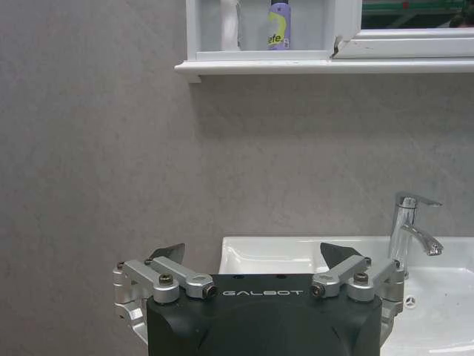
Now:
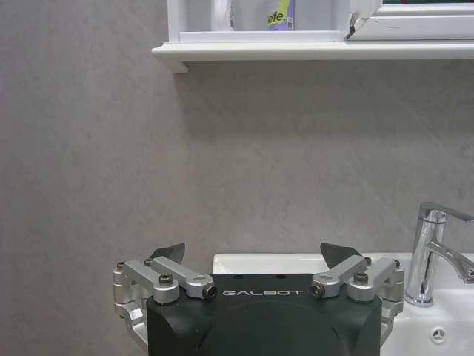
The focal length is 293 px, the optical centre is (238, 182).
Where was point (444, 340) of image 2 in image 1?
[414, 306]
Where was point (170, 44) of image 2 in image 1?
[189, 61]
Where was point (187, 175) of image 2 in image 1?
[200, 169]
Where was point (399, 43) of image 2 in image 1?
[375, 60]
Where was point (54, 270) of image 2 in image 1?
[85, 251]
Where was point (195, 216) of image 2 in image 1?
[206, 204]
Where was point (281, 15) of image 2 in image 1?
[278, 37]
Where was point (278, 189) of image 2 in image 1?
[278, 181]
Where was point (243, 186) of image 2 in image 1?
[247, 179]
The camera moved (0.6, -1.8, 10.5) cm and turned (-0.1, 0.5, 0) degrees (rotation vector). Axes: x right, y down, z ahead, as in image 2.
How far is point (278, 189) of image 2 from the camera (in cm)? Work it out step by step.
In image 1: (278, 181)
Lens distortion: small
Without the rotation = (278, 181) rotated by (0.1, -0.5, 0) degrees = (275, 180)
Parallax in y = 180 - 189 = -9 px, too small to triangulate
Depth by eye ≈ 58.9 cm
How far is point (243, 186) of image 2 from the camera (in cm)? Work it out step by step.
In image 1: (247, 179)
Lens distortion: small
Without the rotation = (247, 179) rotated by (0.1, -0.5, 0) degrees = (244, 178)
Parallax in y = 178 - 186 = -8 px, too small to triangulate
Depth by eye ≈ 59.0 cm
